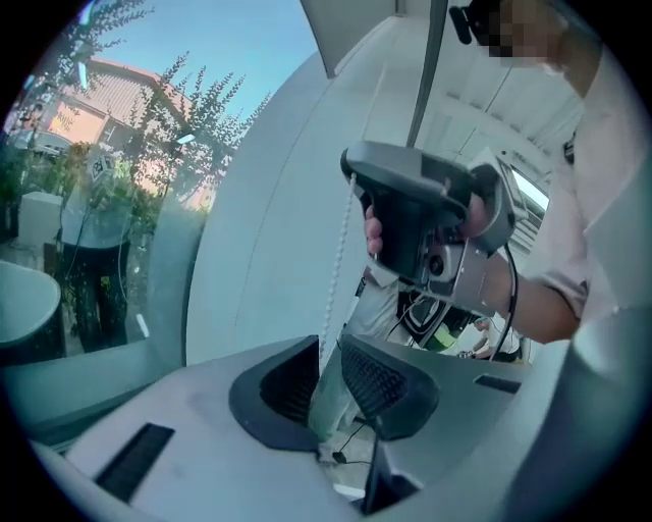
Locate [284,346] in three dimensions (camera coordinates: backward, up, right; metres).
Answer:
(-0.083, -0.052, -0.026)

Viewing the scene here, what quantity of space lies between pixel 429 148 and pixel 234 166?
2296mm

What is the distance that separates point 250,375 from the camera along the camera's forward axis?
0.176 feet

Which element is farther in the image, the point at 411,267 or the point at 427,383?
the point at 411,267

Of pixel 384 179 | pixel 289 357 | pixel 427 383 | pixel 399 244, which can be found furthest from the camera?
pixel 399 244

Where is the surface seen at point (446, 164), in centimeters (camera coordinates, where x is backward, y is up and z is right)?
(-7.5, 6.1, 7.6)

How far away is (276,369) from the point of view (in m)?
0.062

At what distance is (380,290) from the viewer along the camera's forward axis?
1.775 feet

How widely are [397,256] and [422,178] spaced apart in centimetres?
6.6

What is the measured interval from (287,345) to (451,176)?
0.481 ft

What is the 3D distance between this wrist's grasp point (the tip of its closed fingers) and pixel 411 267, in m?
0.081

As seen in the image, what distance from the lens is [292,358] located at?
0.072 metres

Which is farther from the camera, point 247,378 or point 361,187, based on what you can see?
point 361,187

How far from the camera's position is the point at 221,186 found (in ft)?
1.014

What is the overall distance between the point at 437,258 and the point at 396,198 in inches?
2.22

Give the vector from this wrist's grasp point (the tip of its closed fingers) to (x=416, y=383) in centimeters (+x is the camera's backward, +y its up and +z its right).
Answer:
(6.3, 0.2, 2.8)

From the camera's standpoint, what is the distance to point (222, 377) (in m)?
0.049

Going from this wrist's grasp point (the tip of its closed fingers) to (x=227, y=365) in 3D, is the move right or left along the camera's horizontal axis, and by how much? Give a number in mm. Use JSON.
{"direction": "left", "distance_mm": 57}

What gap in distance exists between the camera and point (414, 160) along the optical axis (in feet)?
0.259

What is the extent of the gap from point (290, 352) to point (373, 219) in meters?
0.110

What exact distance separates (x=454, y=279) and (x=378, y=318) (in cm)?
51.6

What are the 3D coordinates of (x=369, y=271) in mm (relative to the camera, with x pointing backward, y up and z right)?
(-513, -42, 142)

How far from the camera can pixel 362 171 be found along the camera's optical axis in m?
0.094

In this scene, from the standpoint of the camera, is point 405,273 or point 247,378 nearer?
point 247,378

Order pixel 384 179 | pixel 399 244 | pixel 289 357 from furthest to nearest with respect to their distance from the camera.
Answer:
pixel 399 244 > pixel 384 179 > pixel 289 357

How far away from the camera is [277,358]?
0.069m
